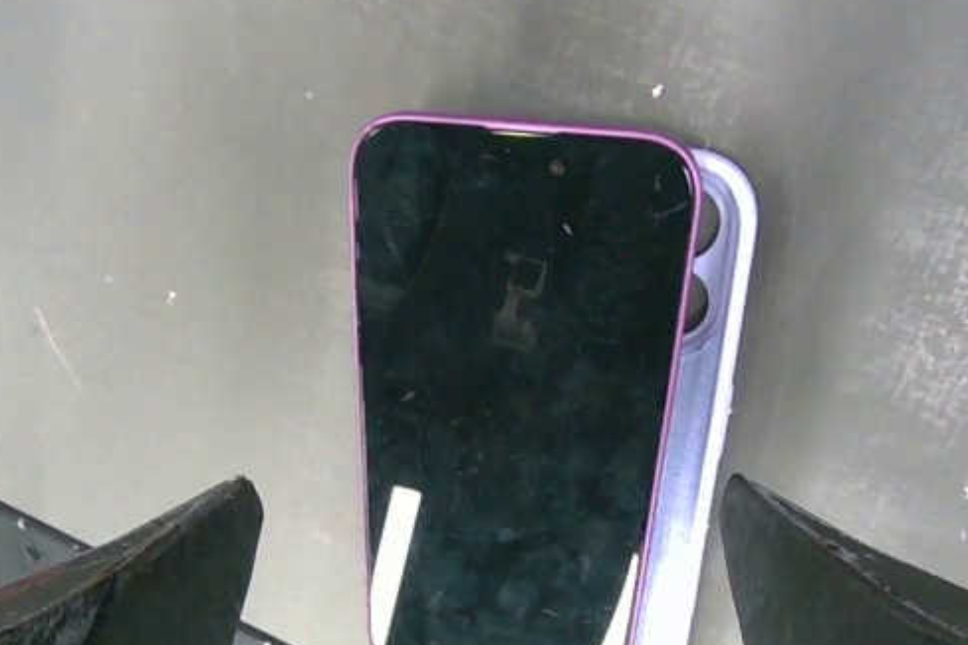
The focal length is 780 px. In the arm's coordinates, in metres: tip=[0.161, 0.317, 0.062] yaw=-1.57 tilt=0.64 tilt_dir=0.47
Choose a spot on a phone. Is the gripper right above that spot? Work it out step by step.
Phone: pixel (524, 251)
Going straight down, the gripper lands at: (527, 450)
Gap right in the picture ≈ 0.000 m
Gap up in the picture ≈ 0.044 m
Picture right, in the arm's axes = (cos(yaw), sin(yaw)) = (cos(-1.57), sin(-1.57)) = (0.001, -1.000)
Picture up, in the arm's axes = (-sin(yaw), cos(yaw)) = (1.000, 0.001)
Move = gap right · picture right + gap up · picture up = 0.000 · (0.001, -1.000) + 0.044 · (1.000, 0.001) = (0.044, 0.000) m
New position = tip + move = (0.161, 0.317) + (0.044, 0.000) = (0.205, 0.317) m
Length of the move = √(0.044² + 0.000²) = 0.044 m
Lined up (within 0.02 m)? 0.044 ≥ 0.02, so no
